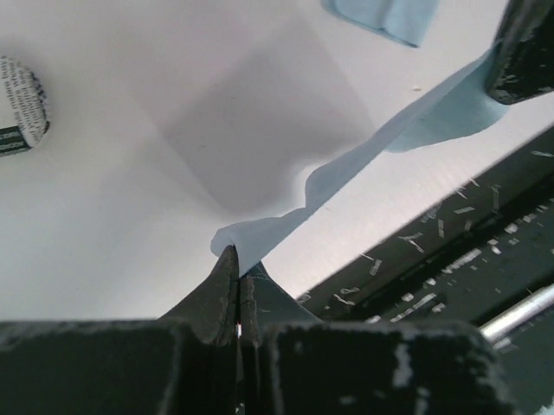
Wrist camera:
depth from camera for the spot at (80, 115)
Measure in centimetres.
Roughly 24.1 centimetres from the viewpoint.
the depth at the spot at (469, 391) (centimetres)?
Approximately 3.1 centimetres.
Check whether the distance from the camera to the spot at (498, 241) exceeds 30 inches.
Nope
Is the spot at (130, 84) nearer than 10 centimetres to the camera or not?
Nope
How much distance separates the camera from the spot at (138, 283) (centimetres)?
Roughly 25.5 centimetres.
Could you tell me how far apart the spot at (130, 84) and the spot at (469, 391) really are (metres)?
I'd say 0.256 metres.
